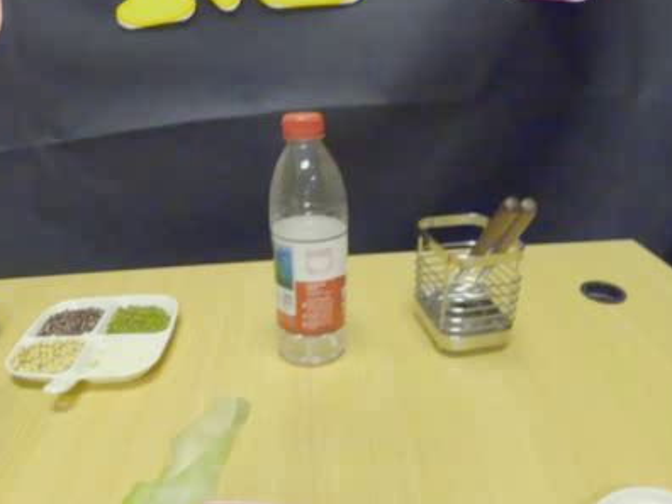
In terms of distance to the camera, between the wooden table near column 423, row 425 and pixel column 591, row 284 the larger belongs to pixel column 591, row 284.
Relative to the camera, pixel column 253, row 175 sits at a depth of 78 cm.
Looking at pixel column 51, row 491 and pixel column 90, row 270, the one further back is pixel column 90, row 270.
